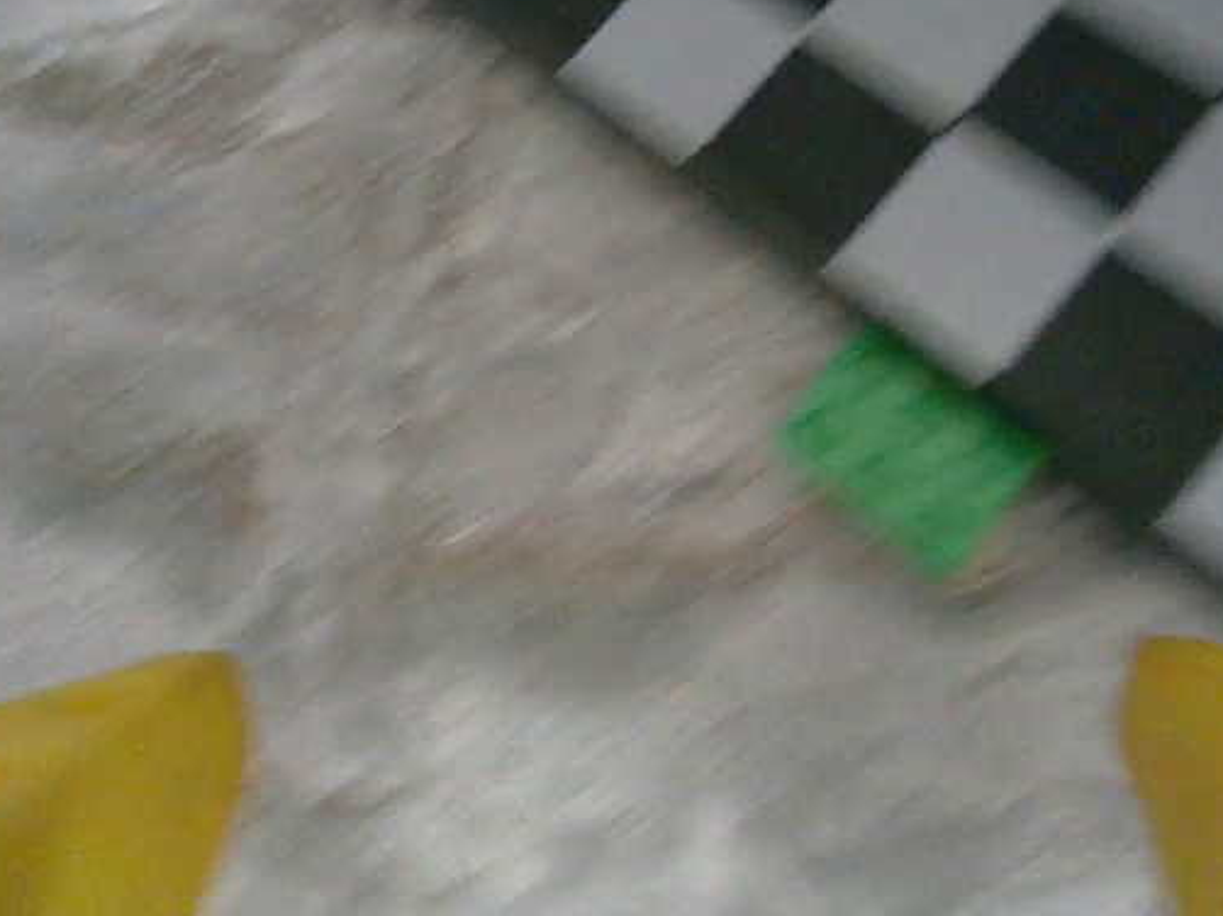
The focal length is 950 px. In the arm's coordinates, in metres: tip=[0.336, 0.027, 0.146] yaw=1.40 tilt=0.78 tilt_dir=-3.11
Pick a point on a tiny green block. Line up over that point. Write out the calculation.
Tiny green block: at (914, 449)
Spot straight below the gripper: (796, 663)
Gap right in the image ≈ 0.029 m
Gap up in the image ≈ 0.044 m
Image right, in the arm's axes = (cos(yaw), sin(yaw)) = (cos(1.40), sin(1.40)) = (0.170, 0.985)
Image up, in the arm's axes = (-sin(yaw), cos(yaw)) = (-0.985, 0.170)
Move = gap right * image right + gap up * image up = 0.029 * (0.170, 0.985) + 0.044 * (-0.985, 0.170) = (-0.038, 0.036) m
Goal = tip + move = (0.336, 0.027) + (-0.038, 0.036) = (0.298, 0.063) m
Distance to move = sqrt((-0.038)^2 + 0.036^2) = 0.052 m
Lined up to begin with (within 0.02 m)? 0.052 >= 0.02, so no
